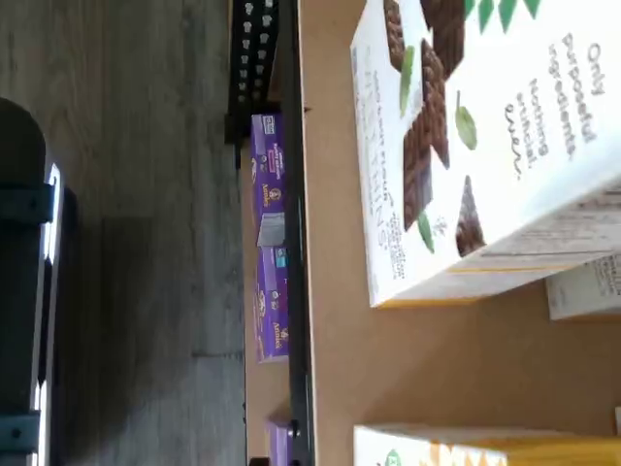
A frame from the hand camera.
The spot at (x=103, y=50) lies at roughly 106.1 cm from the camera.
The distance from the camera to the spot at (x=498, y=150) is 15.0 cm.
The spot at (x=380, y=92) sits 25.4 cm from the camera.
